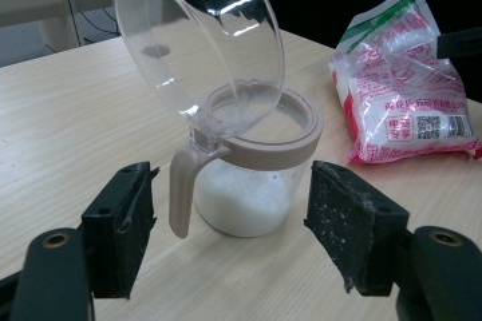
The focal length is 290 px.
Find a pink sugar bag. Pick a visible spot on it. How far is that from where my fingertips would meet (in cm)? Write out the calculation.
Where the fingertips would meet: pixel (235, 177), depth ~ 11.2 cm
Pink sugar bag: pixel (400, 90), depth ~ 29.0 cm
Forward = object depth - fingertip depth = 29.0 - 11.2 = 17.8 cm
Right of the fingertips ~ 18.5 cm
Down from the fingertips ~ -7.7 cm
Total distance = sqrt(forward**2 + right**2 + down**2) = sqrt(17.8**2 + 18.5**2 + (-7.7)**2) = 26.8 cm
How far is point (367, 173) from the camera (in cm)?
28.0
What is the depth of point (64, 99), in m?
0.342
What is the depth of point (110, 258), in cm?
7.1
